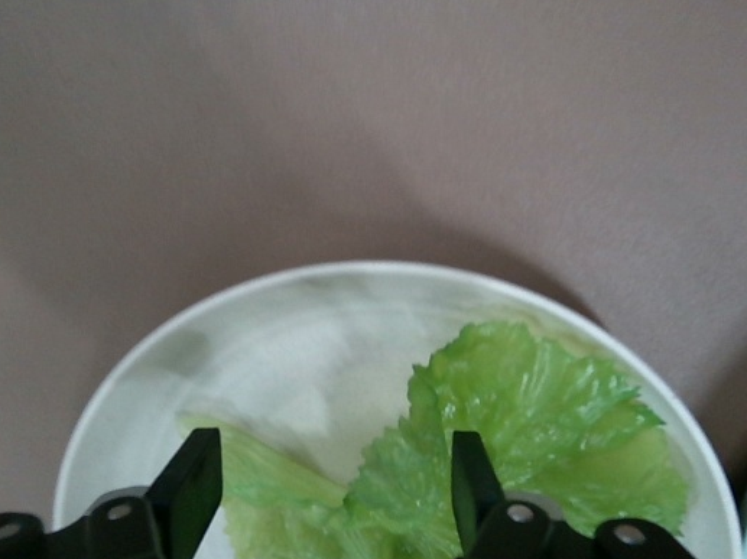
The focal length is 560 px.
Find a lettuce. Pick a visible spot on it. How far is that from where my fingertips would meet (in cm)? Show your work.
Where the fingertips would meet: pixel (335, 475), depth ~ 16.4 cm
Lettuce: pixel (510, 447), depth ~ 17.1 cm
Forward = object depth - fingertip depth = 17.1 - 16.4 = 0.7 cm
Right of the fingertips ~ 5.3 cm
Down from the fingertips ~ -0.6 cm
Distance = sqrt(forward**2 + right**2 + down**2) = sqrt(0.7**2 + 5.3**2 + (-0.6)**2) = 5.4 cm
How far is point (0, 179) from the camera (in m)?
0.19
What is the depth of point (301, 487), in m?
0.20
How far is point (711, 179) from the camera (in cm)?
17.2
